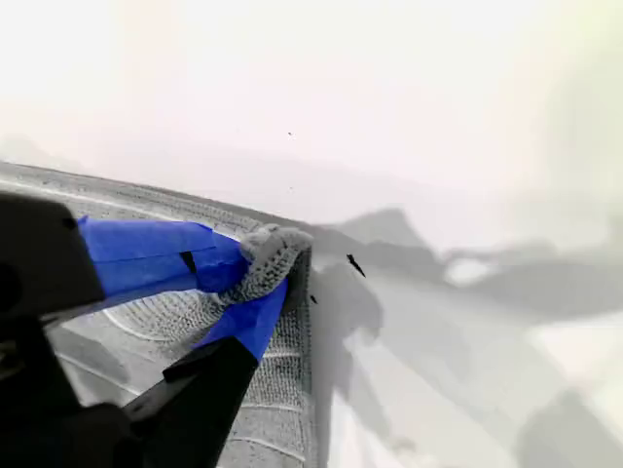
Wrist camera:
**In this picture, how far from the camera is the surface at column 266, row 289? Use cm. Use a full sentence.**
In this image, the depth of the surface at column 266, row 289 is roughly 12.7 cm.

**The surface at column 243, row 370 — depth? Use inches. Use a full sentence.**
In camera coordinates, the surface at column 243, row 370 has a depth of 4.0 in.

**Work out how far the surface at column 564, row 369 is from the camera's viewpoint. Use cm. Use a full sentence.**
The distance between the lens and the surface at column 564, row 369 is 12.9 cm.

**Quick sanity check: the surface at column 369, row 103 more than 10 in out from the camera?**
No.

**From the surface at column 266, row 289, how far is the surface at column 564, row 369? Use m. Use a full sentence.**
As the crow flies, the surface at column 266, row 289 to the surface at column 564, row 369 is 0.090 m.

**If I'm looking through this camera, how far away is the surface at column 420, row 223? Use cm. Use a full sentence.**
Relative to the camera, the surface at column 420, row 223 sits at a depth of 13.1 cm.

